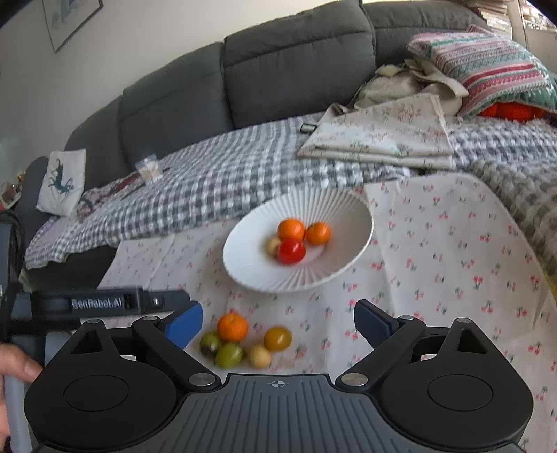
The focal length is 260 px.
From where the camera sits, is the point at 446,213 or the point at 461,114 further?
the point at 461,114

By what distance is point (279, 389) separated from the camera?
0.05m

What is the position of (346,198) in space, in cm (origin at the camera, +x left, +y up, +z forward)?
(-10.2, 6.4, 38.3)

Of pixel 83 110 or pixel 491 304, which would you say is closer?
pixel 491 304

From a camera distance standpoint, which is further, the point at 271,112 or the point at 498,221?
the point at 271,112

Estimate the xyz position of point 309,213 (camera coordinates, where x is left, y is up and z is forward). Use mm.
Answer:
(-49, 45, 416)

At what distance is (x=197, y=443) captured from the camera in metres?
0.04

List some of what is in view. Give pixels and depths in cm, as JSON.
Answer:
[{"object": "small printed cushion", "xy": [62, 181], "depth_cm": 101.1}]

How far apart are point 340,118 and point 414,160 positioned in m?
0.26

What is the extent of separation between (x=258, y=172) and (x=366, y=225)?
0.893ft

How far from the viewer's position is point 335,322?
0.27 metres

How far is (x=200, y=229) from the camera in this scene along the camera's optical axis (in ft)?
1.71

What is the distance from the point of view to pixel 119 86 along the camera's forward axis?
3.502 ft

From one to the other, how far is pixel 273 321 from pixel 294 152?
0.37m

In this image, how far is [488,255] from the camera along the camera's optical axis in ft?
0.79

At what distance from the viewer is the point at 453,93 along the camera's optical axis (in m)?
0.41

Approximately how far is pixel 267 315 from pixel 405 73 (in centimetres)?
74.2

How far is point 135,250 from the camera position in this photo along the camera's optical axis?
55.1 centimetres
